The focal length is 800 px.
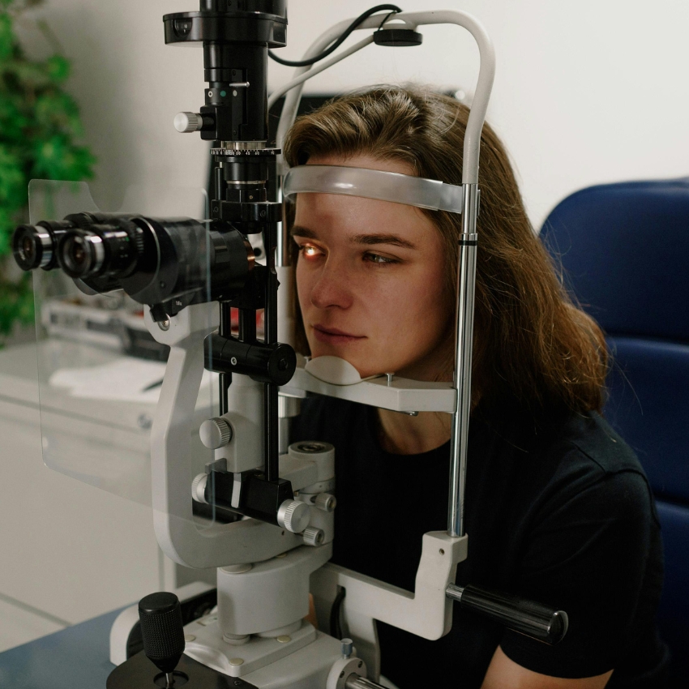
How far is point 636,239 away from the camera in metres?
1.19

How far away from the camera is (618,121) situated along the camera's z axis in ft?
5.24

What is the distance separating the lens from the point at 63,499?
1930mm

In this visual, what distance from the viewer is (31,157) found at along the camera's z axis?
2.37 m

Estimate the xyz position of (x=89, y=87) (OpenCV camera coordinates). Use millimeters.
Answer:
(-819, -824, 2559)

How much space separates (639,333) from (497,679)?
0.57 m

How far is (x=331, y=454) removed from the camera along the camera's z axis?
3.05 ft

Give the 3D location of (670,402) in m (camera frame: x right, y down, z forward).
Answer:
(0.49, 0.09, 1.20)

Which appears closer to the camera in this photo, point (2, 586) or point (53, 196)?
point (53, 196)

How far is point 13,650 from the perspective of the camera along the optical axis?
3.16ft

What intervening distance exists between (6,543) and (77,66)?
150 cm

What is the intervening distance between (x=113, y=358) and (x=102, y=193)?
166 millimetres

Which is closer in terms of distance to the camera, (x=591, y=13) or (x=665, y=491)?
(x=665, y=491)

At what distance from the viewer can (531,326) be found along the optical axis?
107 centimetres

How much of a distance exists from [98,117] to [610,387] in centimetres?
194

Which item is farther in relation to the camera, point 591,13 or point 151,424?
point 591,13

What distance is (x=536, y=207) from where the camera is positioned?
1.75 m

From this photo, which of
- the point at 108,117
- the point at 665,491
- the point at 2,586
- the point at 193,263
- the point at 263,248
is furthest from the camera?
the point at 108,117

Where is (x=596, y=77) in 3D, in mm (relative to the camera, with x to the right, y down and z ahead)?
(509, -538, 1604)

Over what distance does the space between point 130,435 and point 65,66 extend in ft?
6.22

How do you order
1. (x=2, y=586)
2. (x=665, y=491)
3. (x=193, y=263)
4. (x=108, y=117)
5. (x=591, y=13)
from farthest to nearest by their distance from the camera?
(x=108, y=117)
(x=2, y=586)
(x=591, y=13)
(x=665, y=491)
(x=193, y=263)

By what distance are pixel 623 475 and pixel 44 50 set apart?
2.42m

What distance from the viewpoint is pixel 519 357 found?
1075mm
